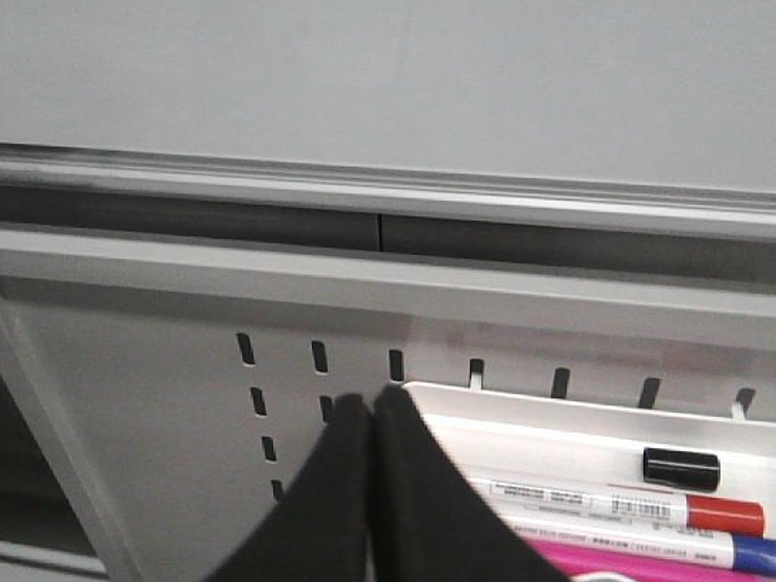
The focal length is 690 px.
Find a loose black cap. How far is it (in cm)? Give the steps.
Position in the image: (682, 467)
Edge pixels: (679, 488), (683, 451)
Size in pixels = sqrt((683 - 679)**2 + (488 - 451)**2) = 37 px
Actual size ~ 1.7 cm
Depth = focal length * actual size / size in pixels = 690 * 1.7 / 37 = 31.7 cm
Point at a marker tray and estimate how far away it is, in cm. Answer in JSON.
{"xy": [527, 409], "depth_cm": 34.7}
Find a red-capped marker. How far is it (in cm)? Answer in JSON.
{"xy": [627, 505], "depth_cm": 31.4}
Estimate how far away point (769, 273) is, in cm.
27.9
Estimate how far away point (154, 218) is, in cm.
31.8
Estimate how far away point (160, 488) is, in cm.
46.4
